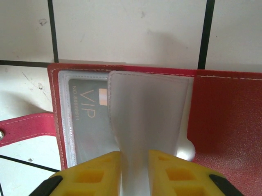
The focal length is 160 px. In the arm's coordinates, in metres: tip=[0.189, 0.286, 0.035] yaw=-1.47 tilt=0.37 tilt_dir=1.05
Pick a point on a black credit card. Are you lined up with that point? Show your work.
Black credit card: at (86, 122)
Where the gripper would land: (138, 151)
Error right in the image ≈ -0.038 m
Error up in the image ≈ 0.014 m
Image right, in the arm's axes = (cos(yaw), sin(yaw)) = (cos(-1.47), sin(-1.47)) = (0.101, -0.995)
Image up, in the arm's axes = (-sin(yaw), cos(yaw)) = (0.995, 0.101)
Move = error right · image right + error up · image up = -0.038 · (0.101, -0.995) + 0.014 · (0.995, 0.101) = (0.010, 0.039) m
Goal = tip + move = (0.189, 0.286) + (0.010, 0.039) = (0.199, 0.325) m
Distance to move = √(0.010² + 0.039²) = 0.040 m
Lined up (within 0.02 m)? 0.040 ≥ 0.02, so no
